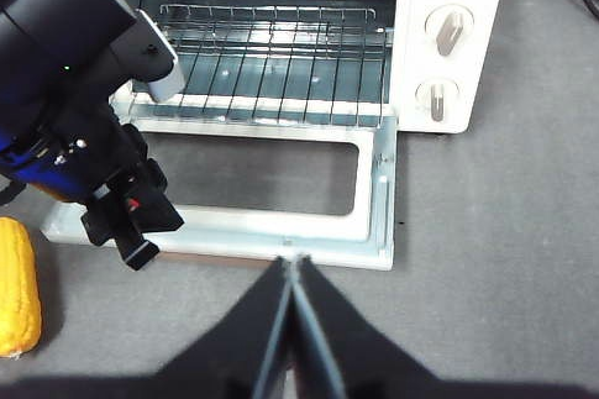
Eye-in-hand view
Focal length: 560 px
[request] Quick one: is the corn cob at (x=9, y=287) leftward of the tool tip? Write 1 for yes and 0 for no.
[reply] 1
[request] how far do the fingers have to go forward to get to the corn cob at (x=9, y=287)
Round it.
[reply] It's 27 centimeters.
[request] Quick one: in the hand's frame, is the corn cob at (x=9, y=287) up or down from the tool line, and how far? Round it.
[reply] You'd move 18 centimeters down.
